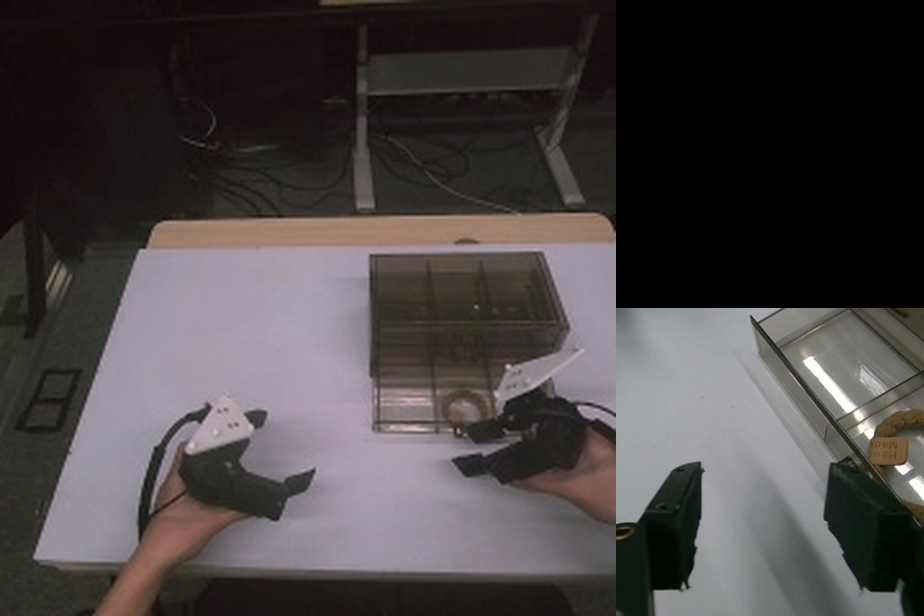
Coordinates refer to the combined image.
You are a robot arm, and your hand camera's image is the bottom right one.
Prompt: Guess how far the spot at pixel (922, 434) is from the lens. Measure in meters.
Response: about 0.153 m

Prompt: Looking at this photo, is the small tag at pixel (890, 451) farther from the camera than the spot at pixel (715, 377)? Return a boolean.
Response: false

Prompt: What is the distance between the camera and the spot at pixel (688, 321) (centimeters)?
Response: about 21.2 cm

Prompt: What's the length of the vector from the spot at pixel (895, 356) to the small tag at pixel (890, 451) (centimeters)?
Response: about 7.0 cm

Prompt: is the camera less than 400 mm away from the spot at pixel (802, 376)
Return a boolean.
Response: true

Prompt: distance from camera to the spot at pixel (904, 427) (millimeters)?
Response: about 149 mm

